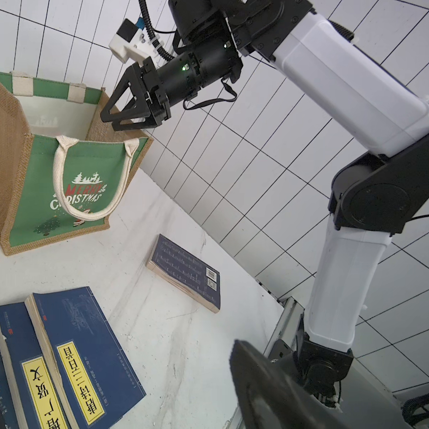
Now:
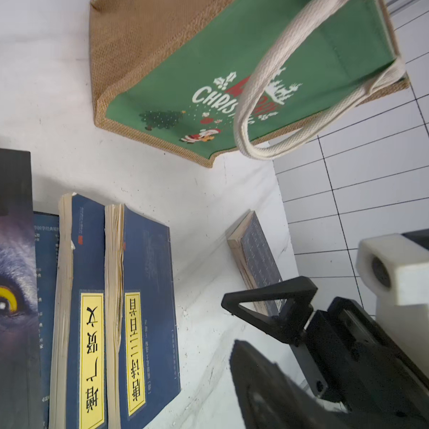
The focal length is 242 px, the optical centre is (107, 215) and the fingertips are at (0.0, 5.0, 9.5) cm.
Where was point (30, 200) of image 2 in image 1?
out of view
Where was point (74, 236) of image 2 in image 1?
[4, 331]
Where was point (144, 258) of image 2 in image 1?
[69, 317]
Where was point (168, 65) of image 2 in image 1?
[23, 203]
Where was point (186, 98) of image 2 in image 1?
[49, 210]
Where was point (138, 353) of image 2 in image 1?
[84, 381]
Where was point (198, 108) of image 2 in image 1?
[60, 209]
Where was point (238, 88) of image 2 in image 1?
[70, 191]
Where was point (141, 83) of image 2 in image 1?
[17, 219]
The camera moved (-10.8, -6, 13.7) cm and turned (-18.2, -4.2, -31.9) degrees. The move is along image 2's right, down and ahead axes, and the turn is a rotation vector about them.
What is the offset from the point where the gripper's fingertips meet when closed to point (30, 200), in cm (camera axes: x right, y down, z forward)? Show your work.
In image 1: out of view, so can't triangulate
Estimated depth ≈ 17.9 cm
Right of the camera = (x − centre x) × depth / focal length = (30 − 107) × 17.9 / 242 = -5.7 cm
Down from the camera = (y − centre y) × depth / focal length = (200 − 215) × 17.9 / 242 = -1.1 cm
From the fingertips = (right, down, depth) − fingertips = (-5.7, -1.1, 17.9) − (0.0, 5.0, 9.5) = (-5.7, -6.1, 8.4) cm
Would closing now pinch that exact spot? no
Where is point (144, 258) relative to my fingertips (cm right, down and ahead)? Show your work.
In image 1: (69, 317)
Lens distortion: small
Without the rotation = (69, 317) rotated by (18.2, 4.2, 31.9) degrees = (64, 210)
Parallax in x = 64 − 144 = -80 px
Pixels from centre = 64 − 107 = -43 px
Depth = (focal length × move right − pixels from centre × move ahead) / parallax = (242 × (-10.8) − (-43) × 13.7) / (-80) = (-2613.6 − (-589.1)) / (-80) = -2024.5 / (-80) = 25.3 cm
Right of the camera ≈ 3.9 cm
Down from the camera ≈ 4.2 cm
From the fingertips = (right, down, depth) − fingertips = (3.9, 4.2, 25.3) − (0.0, 5.0, 9.5) = (3.9, -0.8, 15.8) cm
Would closing now pinch that exact spot? no
